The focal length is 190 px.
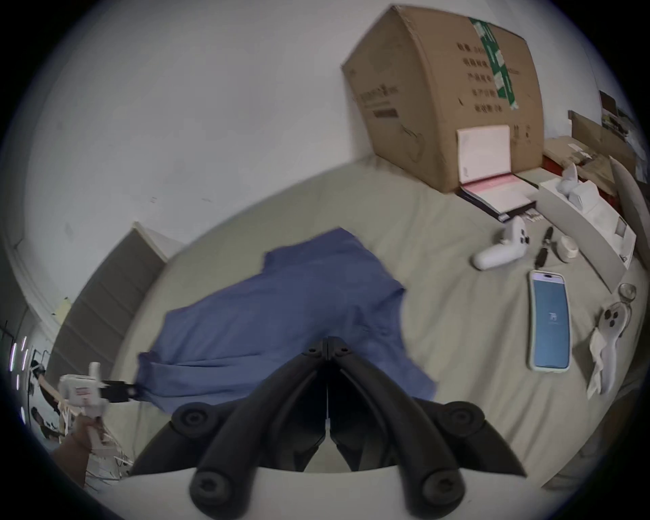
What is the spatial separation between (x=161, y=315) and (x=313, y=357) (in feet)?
2.411

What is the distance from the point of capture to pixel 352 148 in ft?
2.816

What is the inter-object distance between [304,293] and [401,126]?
1.820 feet

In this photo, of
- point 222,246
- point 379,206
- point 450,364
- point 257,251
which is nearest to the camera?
point 450,364

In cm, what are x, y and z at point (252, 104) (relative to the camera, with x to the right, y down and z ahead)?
(-33.6, -72.4, 65.6)

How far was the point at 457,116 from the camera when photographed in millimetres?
282

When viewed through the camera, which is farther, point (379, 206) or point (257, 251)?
point (257, 251)

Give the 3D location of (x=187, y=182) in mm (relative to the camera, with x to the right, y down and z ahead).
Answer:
(-753, -424, 826)

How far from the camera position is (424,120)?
34.2 cm

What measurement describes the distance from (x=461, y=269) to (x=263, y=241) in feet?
1.647

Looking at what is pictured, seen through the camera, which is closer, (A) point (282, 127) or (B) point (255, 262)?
(B) point (255, 262)

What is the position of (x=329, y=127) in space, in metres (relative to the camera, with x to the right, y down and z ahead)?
(0.023, -0.636, 0.783)

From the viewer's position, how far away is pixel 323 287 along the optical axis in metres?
0.333

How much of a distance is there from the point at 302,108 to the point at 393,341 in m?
0.962

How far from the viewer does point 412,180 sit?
1.677 feet

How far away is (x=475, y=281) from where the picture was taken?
0.745 feet

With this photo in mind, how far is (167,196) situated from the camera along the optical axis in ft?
2.752

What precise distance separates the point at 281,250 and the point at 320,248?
11.0 centimetres

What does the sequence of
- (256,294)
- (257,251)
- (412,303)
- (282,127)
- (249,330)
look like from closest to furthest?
(412,303), (249,330), (256,294), (257,251), (282,127)

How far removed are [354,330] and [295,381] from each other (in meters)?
0.200

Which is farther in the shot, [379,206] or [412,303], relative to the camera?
[379,206]

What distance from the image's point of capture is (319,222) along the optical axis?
1.673 ft

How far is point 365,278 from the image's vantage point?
311 mm
